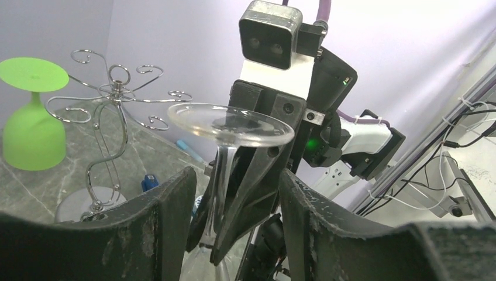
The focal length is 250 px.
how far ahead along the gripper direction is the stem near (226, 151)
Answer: 0.012 m.
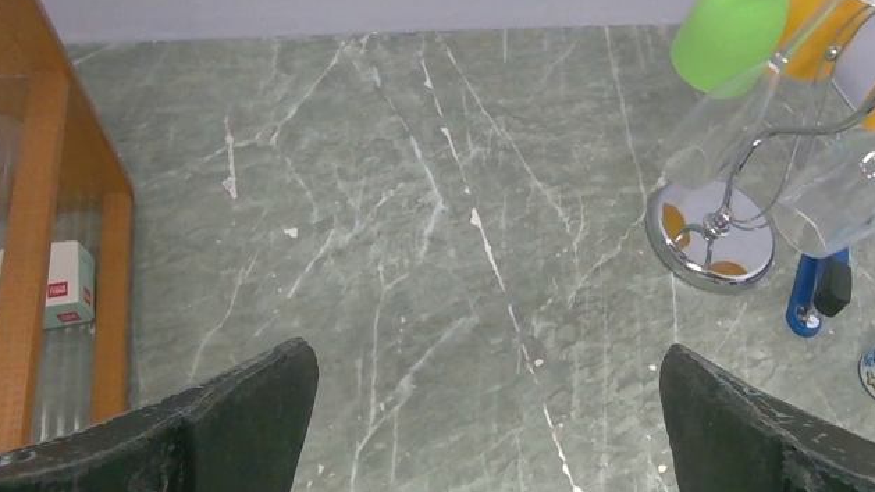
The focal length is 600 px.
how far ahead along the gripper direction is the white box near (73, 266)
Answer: 0.204 m.
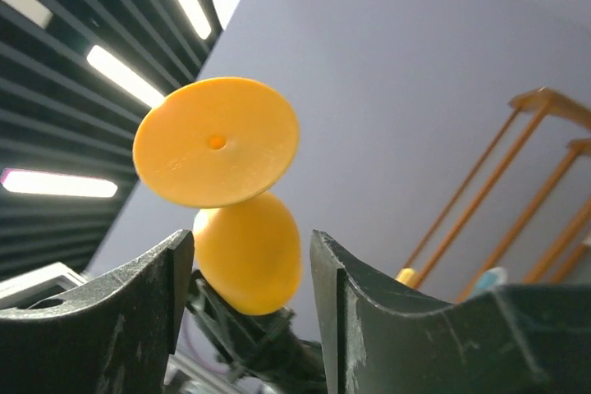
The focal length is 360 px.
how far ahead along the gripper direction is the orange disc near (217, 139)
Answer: 0.040 m.
